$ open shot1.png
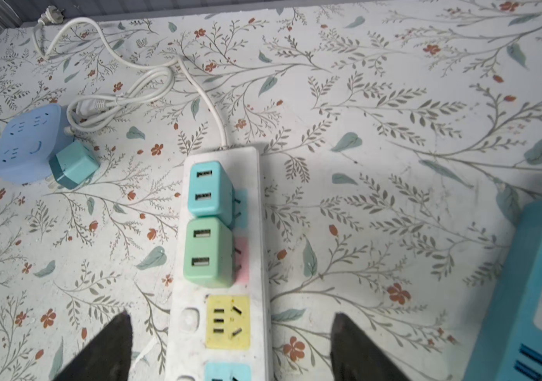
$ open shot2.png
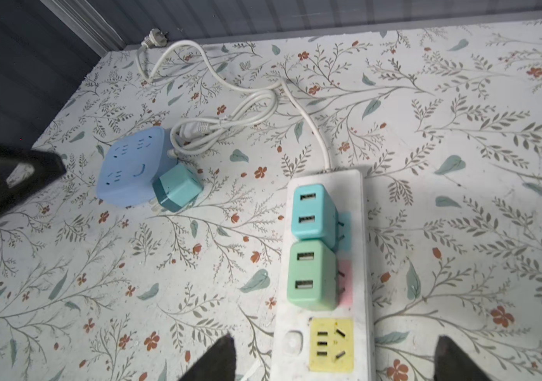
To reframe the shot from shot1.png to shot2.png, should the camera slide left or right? left
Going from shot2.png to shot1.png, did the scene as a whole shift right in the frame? no
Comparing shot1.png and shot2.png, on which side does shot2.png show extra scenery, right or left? left
